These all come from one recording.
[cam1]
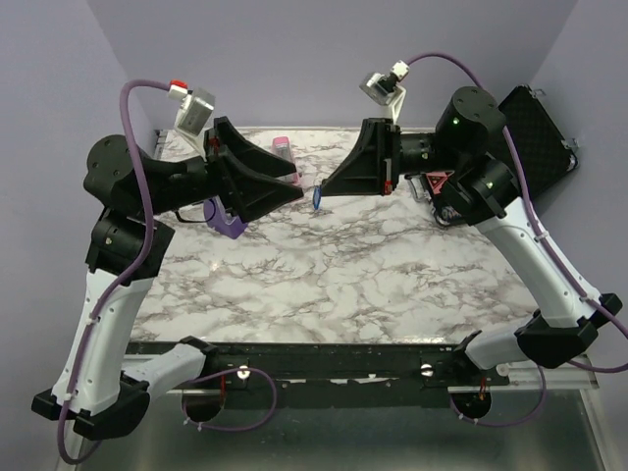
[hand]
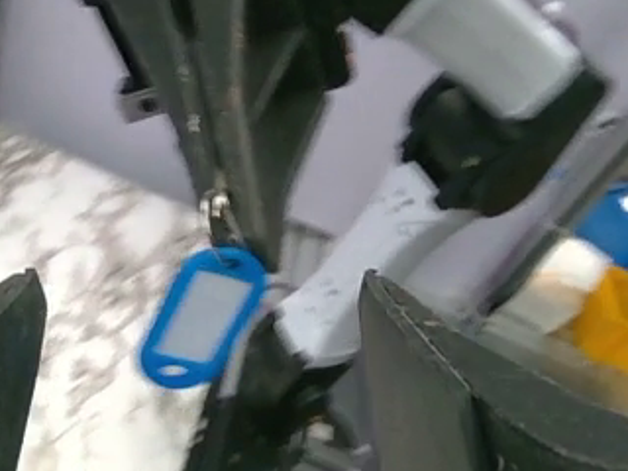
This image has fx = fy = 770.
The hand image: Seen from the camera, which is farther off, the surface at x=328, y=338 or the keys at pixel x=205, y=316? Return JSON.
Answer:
{"estimate": "surface at x=328, y=338"}
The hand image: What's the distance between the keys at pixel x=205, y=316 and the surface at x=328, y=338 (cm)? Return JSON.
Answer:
{"estimate_cm": 47.1}
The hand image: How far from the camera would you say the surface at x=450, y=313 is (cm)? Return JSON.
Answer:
{"estimate_cm": 102.6}
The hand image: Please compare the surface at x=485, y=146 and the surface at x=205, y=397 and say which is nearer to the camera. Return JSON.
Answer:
{"estimate": "surface at x=485, y=146"}
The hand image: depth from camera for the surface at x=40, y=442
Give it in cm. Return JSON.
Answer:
{"estimate_cm": 66.0}
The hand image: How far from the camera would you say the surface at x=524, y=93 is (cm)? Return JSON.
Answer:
{"estimate_cm": 47.6}
